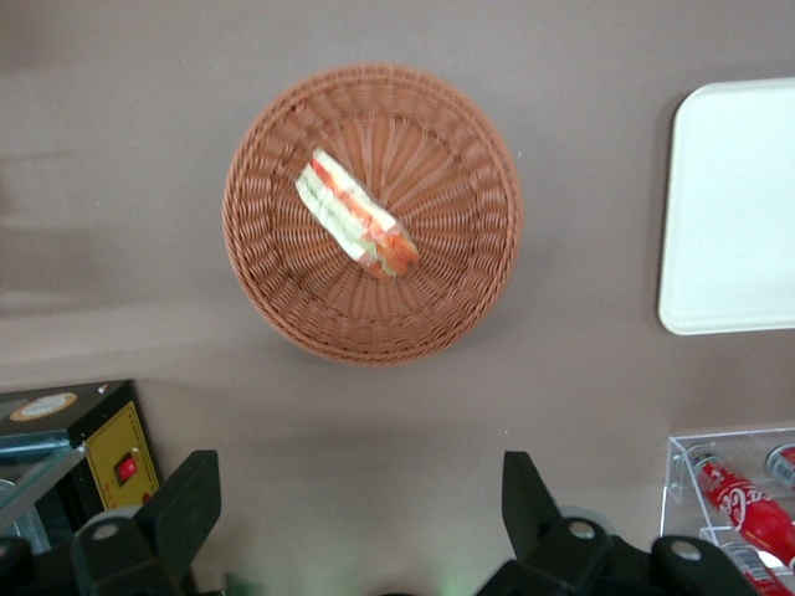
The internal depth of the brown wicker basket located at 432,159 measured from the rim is 4.5 centimeters.
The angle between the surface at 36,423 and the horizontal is 89°.
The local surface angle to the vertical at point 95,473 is 0°.
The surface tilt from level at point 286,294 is 60°.
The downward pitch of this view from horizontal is 75°.
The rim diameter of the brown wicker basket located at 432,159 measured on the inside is 27.3 centimeters.
